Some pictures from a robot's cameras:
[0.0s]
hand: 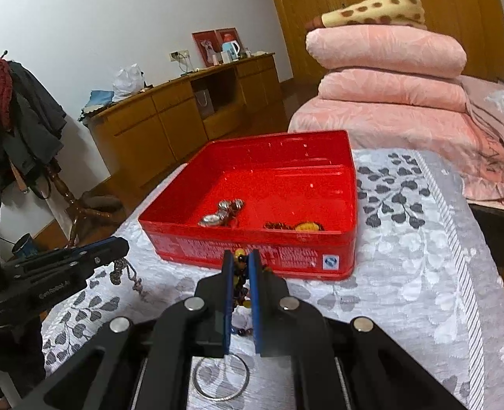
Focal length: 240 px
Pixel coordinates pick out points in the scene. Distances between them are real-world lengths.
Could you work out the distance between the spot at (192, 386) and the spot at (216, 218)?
roughly 0.209 meters
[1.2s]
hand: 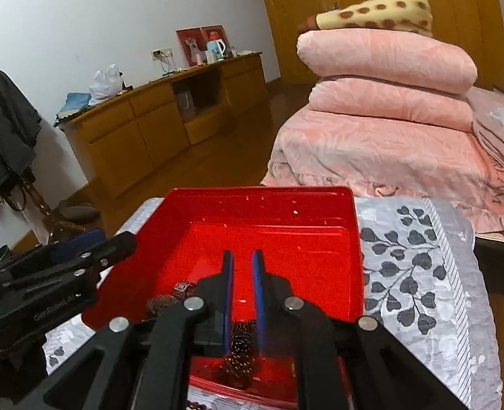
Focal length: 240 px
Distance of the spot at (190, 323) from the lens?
The depth is 0.070 meters.
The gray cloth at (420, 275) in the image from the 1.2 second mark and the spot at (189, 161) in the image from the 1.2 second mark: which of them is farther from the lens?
Probably the spot at (189, 161) in the image from the 1.2 second mark.
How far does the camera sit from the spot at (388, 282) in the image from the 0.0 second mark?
Maybe 0.199 meters.
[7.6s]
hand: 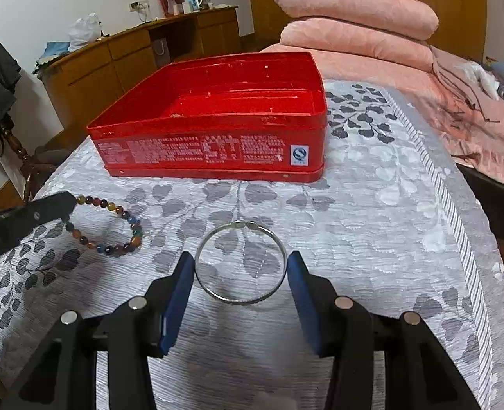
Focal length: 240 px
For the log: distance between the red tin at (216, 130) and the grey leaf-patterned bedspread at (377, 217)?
I'd say 0.148 meters.
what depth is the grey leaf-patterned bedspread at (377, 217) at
Approximately 0.178 meters.
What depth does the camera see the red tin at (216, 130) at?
0.187 meters or so.
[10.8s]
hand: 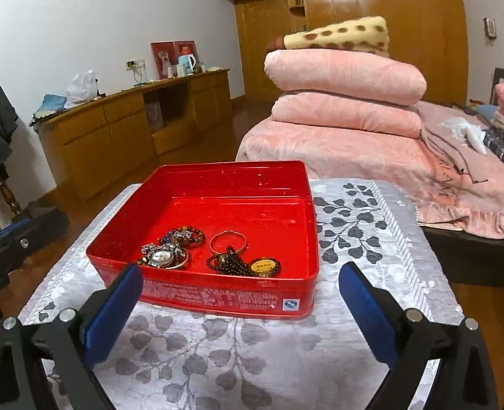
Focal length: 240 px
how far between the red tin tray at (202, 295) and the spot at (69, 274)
0.232 meters
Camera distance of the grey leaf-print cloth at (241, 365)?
It's 0.181 meters away.
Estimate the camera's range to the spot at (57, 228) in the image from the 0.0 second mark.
I'd estimate 1.383 meters.
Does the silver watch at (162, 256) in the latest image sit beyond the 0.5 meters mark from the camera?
No
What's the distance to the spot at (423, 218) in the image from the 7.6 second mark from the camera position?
Looks like 0.169 meters.
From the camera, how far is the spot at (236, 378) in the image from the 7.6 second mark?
The camera is 0.110 meters from the spot at (236, 378) in the image from the 7.6 second mark.
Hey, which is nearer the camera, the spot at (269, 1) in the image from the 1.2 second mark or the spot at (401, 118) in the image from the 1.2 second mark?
The spot at (401, 118) in the image from the 1.2 second mark is closest.
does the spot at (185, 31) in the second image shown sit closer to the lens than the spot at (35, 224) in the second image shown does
No
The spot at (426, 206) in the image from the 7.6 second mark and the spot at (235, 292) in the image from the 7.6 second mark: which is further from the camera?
The spot at (426, 206) in the image from the 7.6 second mark is further away.
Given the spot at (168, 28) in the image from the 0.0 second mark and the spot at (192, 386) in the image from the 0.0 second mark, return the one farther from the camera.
Farther: the spot at (168, 28) in the image from the 0.0 second mark
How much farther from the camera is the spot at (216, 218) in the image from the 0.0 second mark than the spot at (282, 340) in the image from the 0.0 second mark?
Close to 0.247 meters.
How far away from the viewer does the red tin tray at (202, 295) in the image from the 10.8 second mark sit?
Close to 0.211 meters.
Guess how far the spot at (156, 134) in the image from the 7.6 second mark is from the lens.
Close to 0.197 meters.
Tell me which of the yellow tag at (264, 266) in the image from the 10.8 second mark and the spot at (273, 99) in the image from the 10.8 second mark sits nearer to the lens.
Should be the yellow tag at (264, 266) in the image from the 10.8 second mark.
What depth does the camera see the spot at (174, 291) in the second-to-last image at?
Somewhere near 0.086 meters.
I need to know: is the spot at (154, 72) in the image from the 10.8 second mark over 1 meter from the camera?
Yes
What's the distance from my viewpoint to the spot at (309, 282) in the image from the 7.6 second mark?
It's 0.085 meters away.
